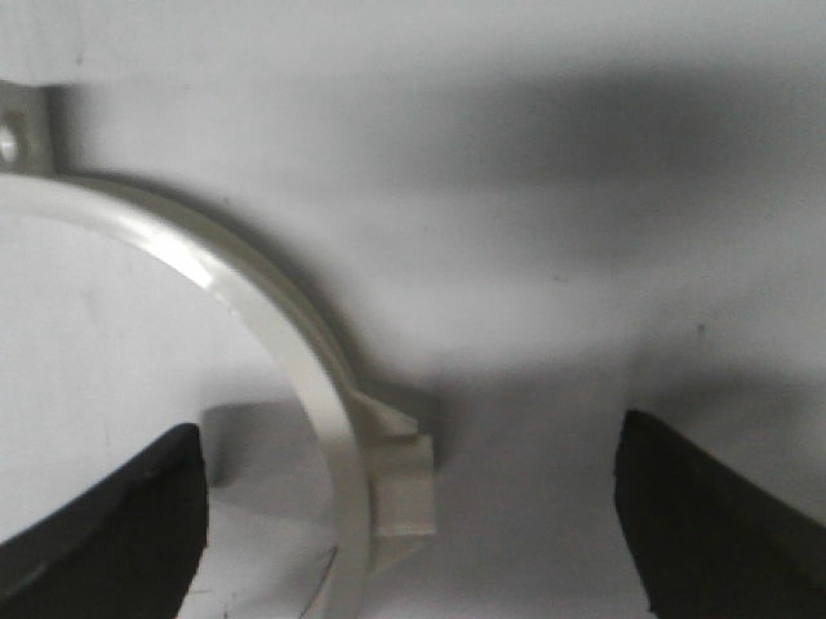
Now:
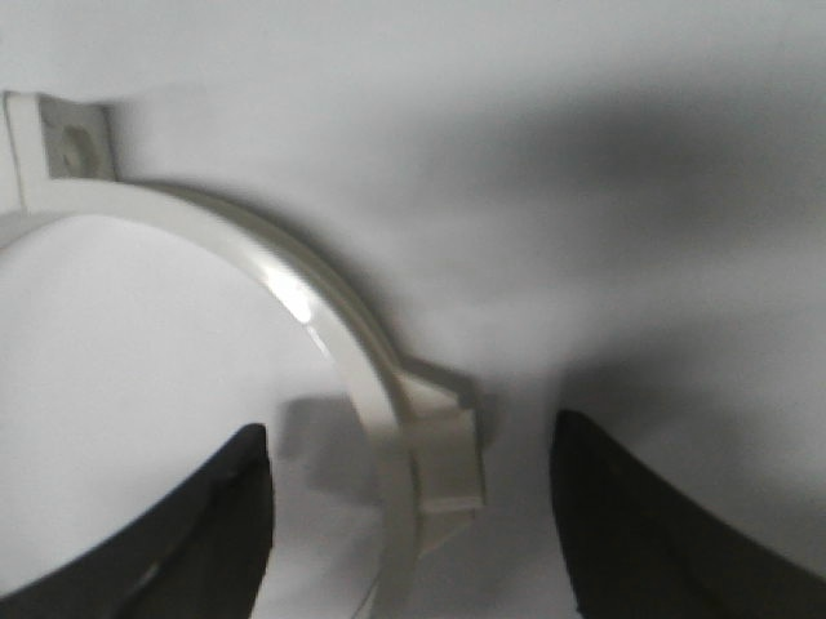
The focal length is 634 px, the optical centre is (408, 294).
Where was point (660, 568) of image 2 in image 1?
on the gripper
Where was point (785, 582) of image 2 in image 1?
on the gripper
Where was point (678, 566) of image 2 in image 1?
on the gripper
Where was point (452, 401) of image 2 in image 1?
moved
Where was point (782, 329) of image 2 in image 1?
out of view
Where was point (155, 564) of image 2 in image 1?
on the gripper
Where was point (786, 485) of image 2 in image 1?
out of view
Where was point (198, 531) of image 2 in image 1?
on the gripper
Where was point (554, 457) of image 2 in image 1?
on the gripper
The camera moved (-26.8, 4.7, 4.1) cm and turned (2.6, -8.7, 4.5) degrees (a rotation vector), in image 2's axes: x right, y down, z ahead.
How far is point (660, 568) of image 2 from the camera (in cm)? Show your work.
In image 1: it moves with the camera, so can't triangulate
Depth by eye ≈ 7.2 cm
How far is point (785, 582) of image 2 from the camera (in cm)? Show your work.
In image 1: it moves with the camera, so can't triangulate
Depth by eye ≈ 6.5 cm
